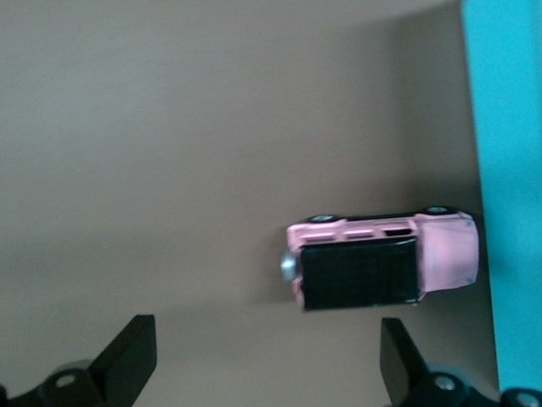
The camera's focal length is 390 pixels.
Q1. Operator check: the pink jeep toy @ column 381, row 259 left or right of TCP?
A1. right

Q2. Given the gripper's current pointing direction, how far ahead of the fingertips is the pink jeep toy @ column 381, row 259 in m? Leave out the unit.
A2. 0.028

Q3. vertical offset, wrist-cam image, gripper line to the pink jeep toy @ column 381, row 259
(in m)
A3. up: 0.020

